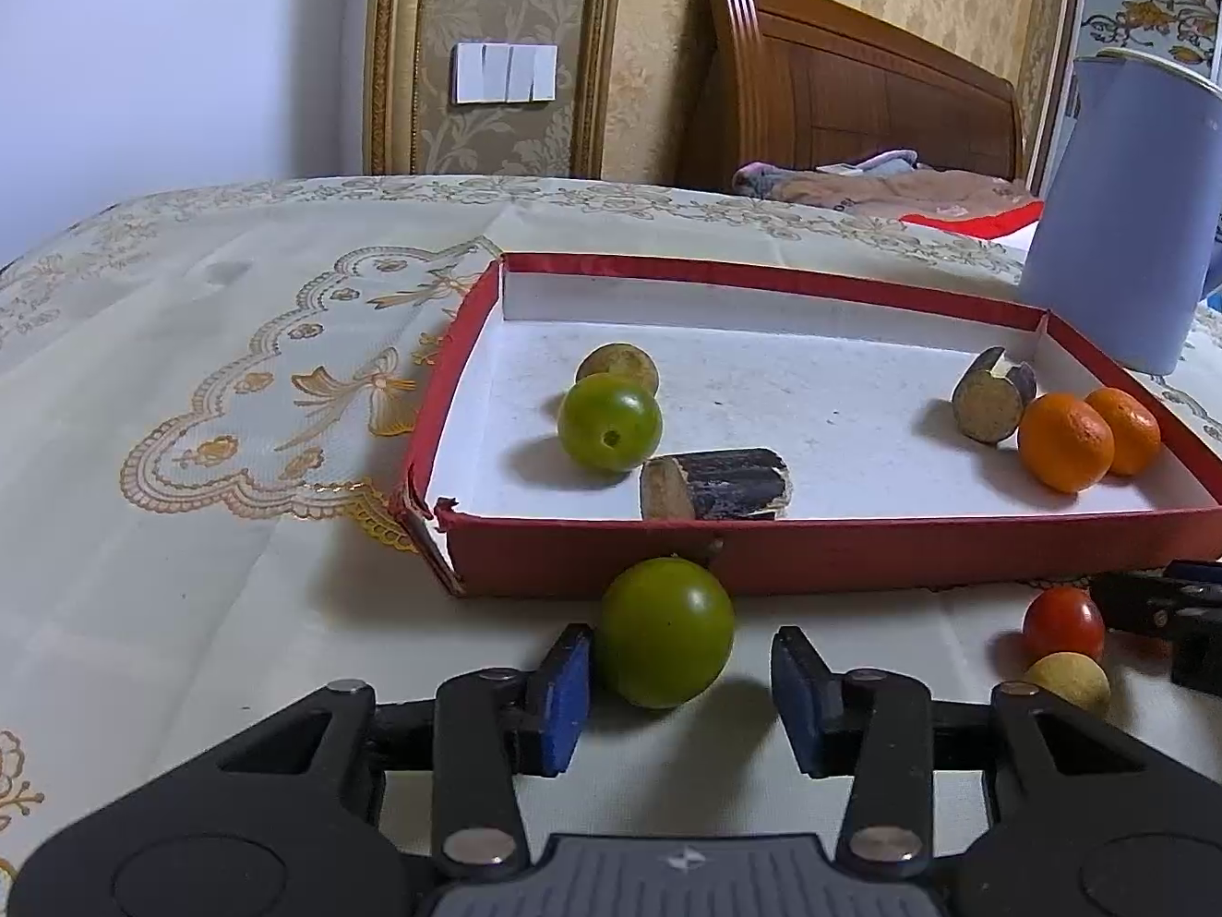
<question>A person faces the camera. To push the green fruit near <662, 639> toward the blue kettle, which way should they slide it, their right or left?</question>
<answer>left</answer>
<question>A mislabeled point sits on the green fruit near <662, 639> although it was supposed to mark the yellow ball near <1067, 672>. Is the mistake an offset to the right or left?</question>
<answer>left</answer>
<question>If the image were flipped top to bottom before planning, on which side, left or right, would the yellow ball appear?</question>
<answer>right</answer>
<question>Ignoring the half of the frame that the part of the red-walled box near <836, 372> is in, which half remains to look at, right or left?</question>
<answer>left</answer>
